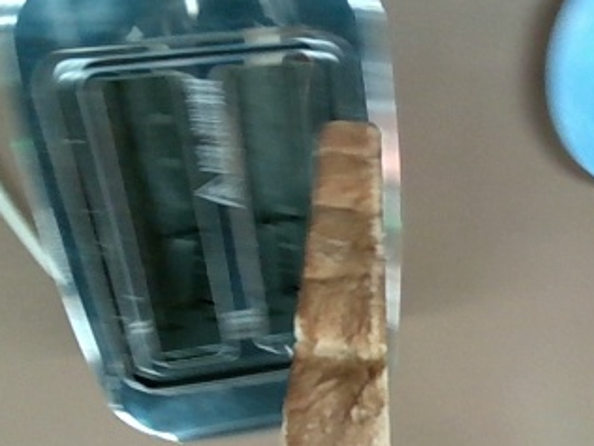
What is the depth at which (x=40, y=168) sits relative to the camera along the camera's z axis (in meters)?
0.32

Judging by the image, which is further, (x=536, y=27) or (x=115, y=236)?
(x=536, y=27)

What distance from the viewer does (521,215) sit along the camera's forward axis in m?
0.55

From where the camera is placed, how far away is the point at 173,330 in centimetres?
35.1

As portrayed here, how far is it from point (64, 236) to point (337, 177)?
0.557ft

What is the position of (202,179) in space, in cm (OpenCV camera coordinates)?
(-4.0, -1.8, 32.5)

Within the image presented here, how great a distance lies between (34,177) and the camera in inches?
12.49

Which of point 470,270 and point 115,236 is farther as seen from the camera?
point 470,270

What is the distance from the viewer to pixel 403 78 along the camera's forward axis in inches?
19.58

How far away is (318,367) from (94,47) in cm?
20.2

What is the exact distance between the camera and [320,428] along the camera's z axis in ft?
0.42

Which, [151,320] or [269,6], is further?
[151,320]

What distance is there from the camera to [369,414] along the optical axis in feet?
0.42

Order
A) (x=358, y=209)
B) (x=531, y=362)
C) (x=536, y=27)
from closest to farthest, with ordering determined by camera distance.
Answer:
(x=358, y=209), (x=536, y=27), (x=531, y=362)

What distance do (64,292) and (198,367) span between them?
7.1cm

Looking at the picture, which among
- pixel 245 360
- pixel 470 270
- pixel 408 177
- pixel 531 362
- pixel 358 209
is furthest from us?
pixel 531 362

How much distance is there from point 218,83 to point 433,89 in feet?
0.77

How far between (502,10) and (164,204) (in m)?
0.28

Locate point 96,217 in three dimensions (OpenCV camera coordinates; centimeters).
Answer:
(-8.4, -0.2, 32.4)

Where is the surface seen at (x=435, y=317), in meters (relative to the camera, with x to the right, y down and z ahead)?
(0.112, 0.076, 0.579)

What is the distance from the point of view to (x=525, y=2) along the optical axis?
1.585ft

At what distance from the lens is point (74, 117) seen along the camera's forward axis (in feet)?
1.01

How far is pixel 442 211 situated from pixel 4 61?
0.33 metres
